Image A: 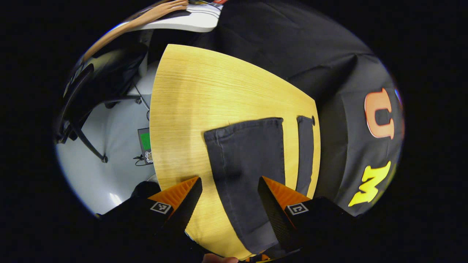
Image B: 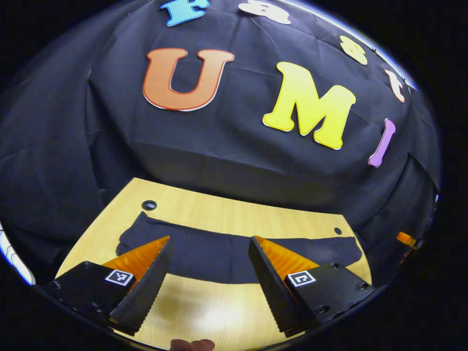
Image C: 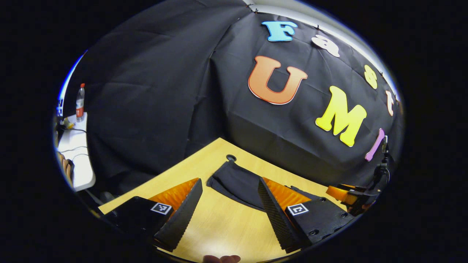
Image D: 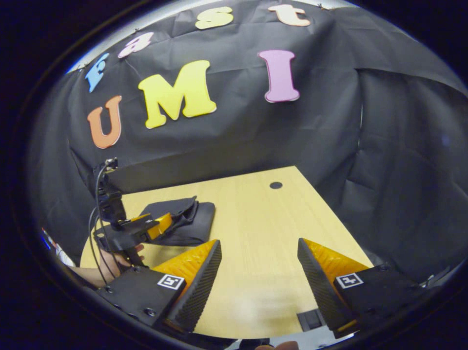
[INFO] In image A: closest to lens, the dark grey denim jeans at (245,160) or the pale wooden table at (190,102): the pale wooden table
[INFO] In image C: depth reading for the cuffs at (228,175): 45.6 cm
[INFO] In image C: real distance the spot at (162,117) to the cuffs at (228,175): 50.8 cm
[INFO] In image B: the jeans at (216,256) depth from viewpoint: 39.1 cm
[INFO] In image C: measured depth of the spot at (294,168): 62.7 cm
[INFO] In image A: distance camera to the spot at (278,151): 26.8 cm
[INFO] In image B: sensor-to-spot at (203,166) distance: 55.9 cm
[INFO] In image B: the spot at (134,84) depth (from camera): 39.6 cm
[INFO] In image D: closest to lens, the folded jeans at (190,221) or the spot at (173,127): the folded jeans at (190,221)
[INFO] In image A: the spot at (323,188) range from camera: 53.5 cm
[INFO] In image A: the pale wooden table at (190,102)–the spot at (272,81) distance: 25.4 cm
